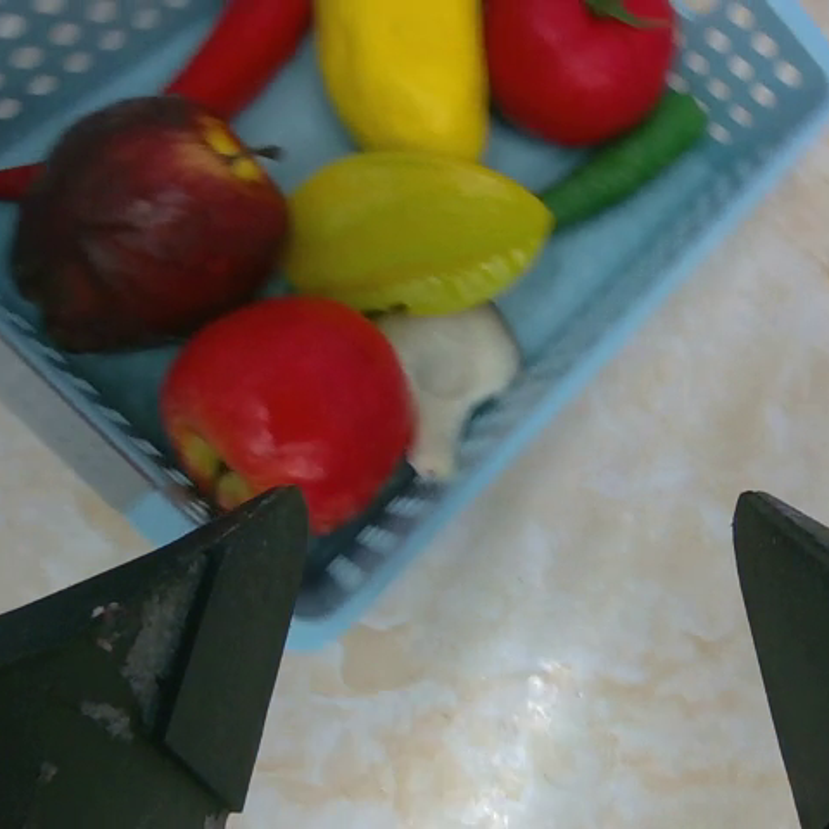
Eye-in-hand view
<question>Would a 3 inches advance of the TCP along its approach vector fall short of the dark red apple at (142, 215)? Write 1 for yes and 0 for no.</question>
<answer>1</answer>
<question>Distance between end-effector fingertips and the round red fruit at (278, 406)? Measure in inches. Digits only.</question>
<answer>3.9</answer>
<question>Is the yellow-green star fruit at (418, 227) leftward or rightward of the gripper?</question>
<answer>left</answer>
<question>fingertips to the red tomato at (574, 59) under 20 inches? Write 1 for yes and 0 for no.</question>
<answer>1</answer>
<question>Could you work out how far sideways the hand has to go to line up with the green chili at (624, 156)? Measure in inches. Digits only. Count right as positive.</question>
<answer>1.8</answer>
<question>Distance the end effector must still advance to draw level with the green chili at (624, 156)? Measure in inches. Digits only.</question>
<answer>8.0</answer>
<question>How far is the blue basket at (791, 104) from my fingertips? Measure in inches. Digits only.</question>
<answer>9.5</answer>
<question>I need to line up with the dark red apple at (142, 215). How far sideways? Measure in inches. Digits only. Use signs: + is right.</question>
<answer>-4.3</answer>
